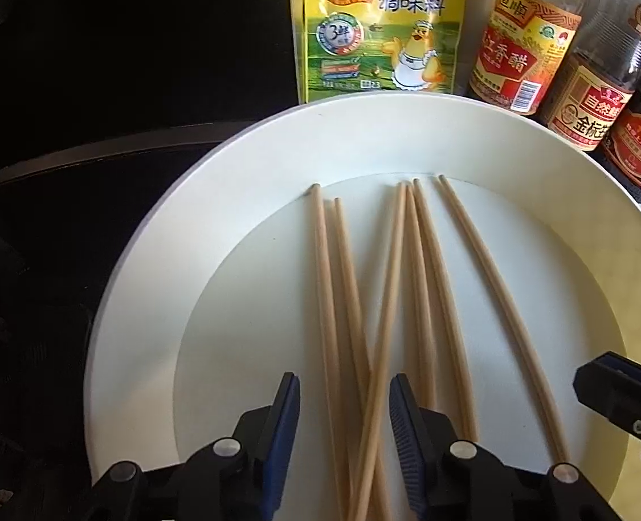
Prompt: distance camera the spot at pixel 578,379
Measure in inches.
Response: 4.2 inches

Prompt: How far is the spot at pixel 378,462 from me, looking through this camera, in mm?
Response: 133 millimeters

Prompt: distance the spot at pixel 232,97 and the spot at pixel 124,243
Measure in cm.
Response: 13.3 centimeters

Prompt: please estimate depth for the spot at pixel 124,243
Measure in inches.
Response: 8.9 inches

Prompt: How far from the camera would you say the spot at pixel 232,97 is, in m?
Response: 0.240 meters

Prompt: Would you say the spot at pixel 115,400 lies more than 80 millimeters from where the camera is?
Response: yes

